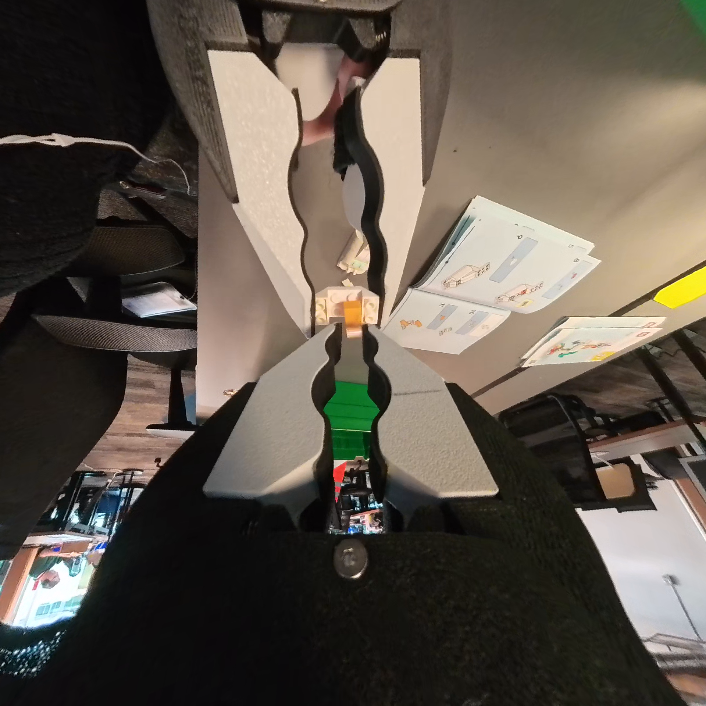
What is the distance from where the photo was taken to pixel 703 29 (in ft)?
0.627

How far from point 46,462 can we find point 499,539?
1008 mm

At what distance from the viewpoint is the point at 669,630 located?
14.860 ft

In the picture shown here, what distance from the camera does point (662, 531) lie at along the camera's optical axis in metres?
4.758

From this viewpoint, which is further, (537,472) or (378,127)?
(378,127)

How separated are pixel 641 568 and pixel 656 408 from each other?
3321 mm

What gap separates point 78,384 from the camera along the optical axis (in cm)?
70.9

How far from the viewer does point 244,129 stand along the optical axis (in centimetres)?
9.7

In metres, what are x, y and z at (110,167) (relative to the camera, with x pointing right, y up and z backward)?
(-0.208, 0.159, -0.253)

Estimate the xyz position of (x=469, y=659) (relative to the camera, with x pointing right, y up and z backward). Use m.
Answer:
(0.016, -0.041, -0.040)

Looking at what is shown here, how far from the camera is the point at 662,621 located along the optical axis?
4.569m

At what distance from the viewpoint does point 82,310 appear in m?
0.482

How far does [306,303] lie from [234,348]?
36.5cm

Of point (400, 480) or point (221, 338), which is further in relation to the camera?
point (221, 338)

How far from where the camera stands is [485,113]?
22.2 centimetres

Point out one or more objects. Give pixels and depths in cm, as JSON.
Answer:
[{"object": "studded white assembly", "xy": [332, 301], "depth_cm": 14.3}, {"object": "open instruction booklet", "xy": [496, 275], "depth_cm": 33.3}, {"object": "green bin", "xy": [349, 412], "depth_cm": 53.8}]

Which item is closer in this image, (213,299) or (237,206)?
(237,206)

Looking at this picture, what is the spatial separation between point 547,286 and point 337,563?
0.397 m
